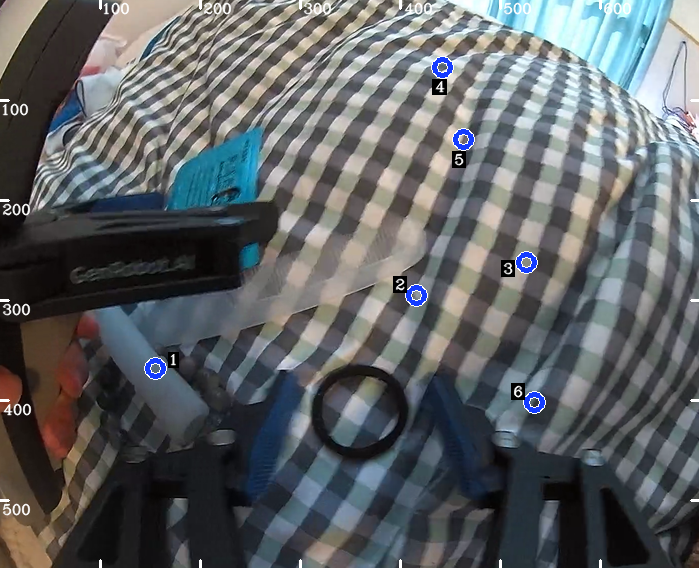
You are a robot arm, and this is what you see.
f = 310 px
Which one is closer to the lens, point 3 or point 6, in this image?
Pretty sure it's point 6.

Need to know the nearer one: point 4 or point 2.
Point 2 is the nearer one.

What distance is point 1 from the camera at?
Somewhere near 0.115 m.

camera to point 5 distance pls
0.141 m, roughly.

